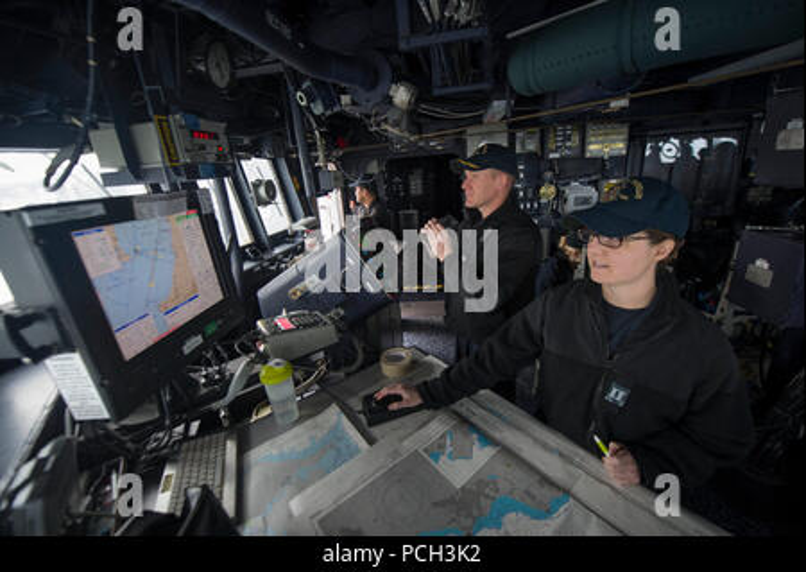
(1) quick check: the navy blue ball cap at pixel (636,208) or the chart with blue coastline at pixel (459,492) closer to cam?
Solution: the chart with blue coastline
